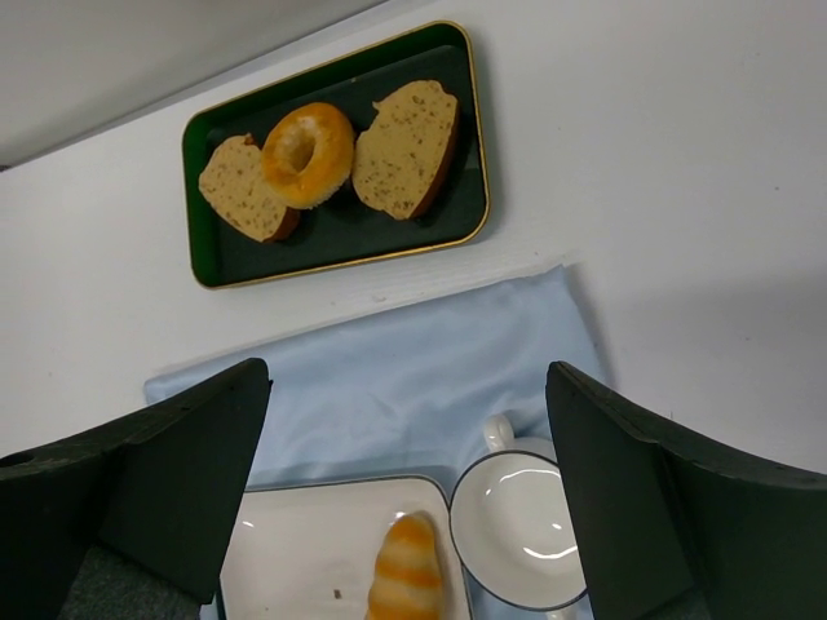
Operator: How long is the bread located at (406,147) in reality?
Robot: approx. 10.9 cm
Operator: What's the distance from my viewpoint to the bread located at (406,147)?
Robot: approx. 40.2 cm
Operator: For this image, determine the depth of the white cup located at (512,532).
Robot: approx. 37.8 cm
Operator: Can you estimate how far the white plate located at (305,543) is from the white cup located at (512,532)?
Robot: approx. 19.5 cm
